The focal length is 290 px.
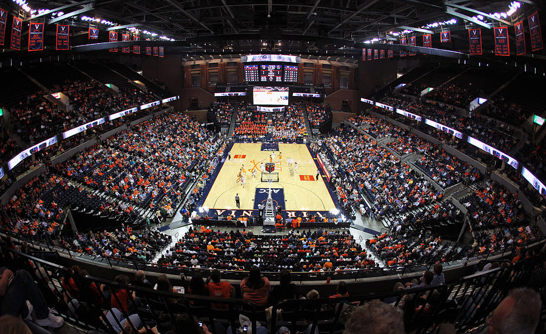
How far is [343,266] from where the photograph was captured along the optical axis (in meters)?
13.2

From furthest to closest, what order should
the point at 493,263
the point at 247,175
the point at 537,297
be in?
the point at 247,175 → the point at 493,263 → the point at 537,297

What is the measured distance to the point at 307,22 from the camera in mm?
23859

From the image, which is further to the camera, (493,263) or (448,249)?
(448,249)

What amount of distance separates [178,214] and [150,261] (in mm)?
7039

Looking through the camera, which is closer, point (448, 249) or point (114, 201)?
point (448, 249)

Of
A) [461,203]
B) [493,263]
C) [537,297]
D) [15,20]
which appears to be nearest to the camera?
[537,297]

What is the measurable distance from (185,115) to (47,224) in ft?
107

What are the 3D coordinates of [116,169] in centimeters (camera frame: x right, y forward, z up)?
(-1281, 2361, -22)

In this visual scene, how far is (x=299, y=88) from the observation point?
46.9 meters

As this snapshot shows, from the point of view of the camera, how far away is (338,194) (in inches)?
961

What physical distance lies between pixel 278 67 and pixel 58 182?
2903cm

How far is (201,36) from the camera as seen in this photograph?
1983 centimetres

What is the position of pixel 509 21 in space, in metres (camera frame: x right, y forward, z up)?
(12.13, 14.78, 7.46)

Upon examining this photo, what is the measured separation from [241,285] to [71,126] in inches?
980

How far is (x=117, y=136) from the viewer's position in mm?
29828

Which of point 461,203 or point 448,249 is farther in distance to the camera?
point 461,203

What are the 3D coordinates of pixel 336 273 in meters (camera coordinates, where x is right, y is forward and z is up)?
(2.18, 9.91, -3.67)

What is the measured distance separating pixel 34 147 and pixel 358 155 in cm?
2751

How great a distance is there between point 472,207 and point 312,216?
1004cm

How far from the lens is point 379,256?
619 inches

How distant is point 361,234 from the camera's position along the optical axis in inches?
743

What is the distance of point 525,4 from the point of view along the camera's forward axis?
12.6 meters
